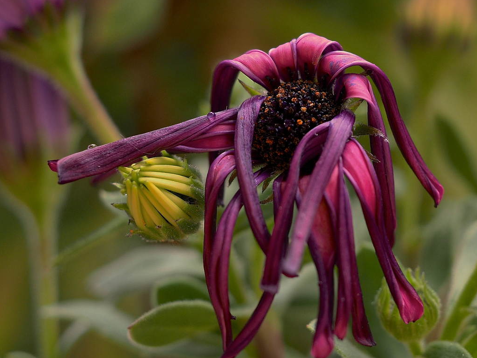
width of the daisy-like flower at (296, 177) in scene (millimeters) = 36
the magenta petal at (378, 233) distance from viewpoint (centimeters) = 11.4
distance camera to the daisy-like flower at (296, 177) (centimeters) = 11.1
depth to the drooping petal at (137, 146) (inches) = 4.8
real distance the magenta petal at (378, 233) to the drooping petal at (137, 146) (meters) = 0.033
